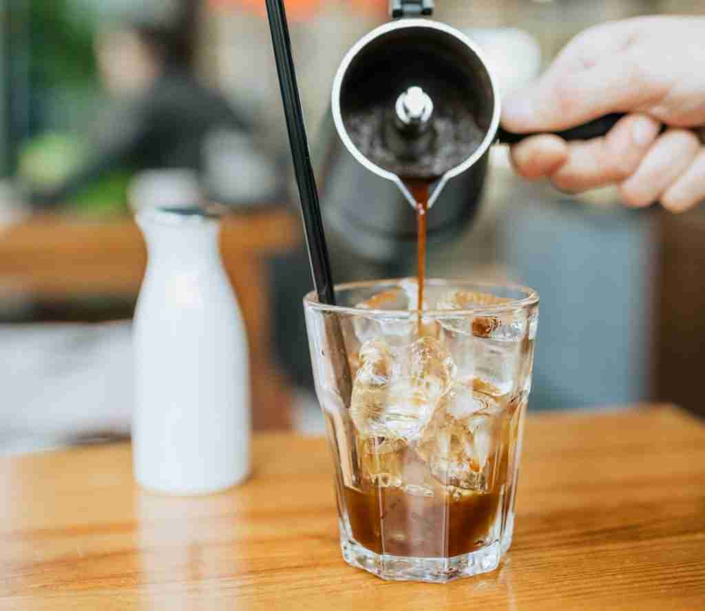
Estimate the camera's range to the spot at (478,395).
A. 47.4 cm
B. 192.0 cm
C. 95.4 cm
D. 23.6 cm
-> A
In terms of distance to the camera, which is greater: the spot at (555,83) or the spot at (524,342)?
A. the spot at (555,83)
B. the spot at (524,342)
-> A
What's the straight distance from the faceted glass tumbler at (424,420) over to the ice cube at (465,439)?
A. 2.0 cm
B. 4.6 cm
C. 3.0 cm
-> A
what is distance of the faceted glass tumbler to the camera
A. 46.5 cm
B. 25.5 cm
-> A
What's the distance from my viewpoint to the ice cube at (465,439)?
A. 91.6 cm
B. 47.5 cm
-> B
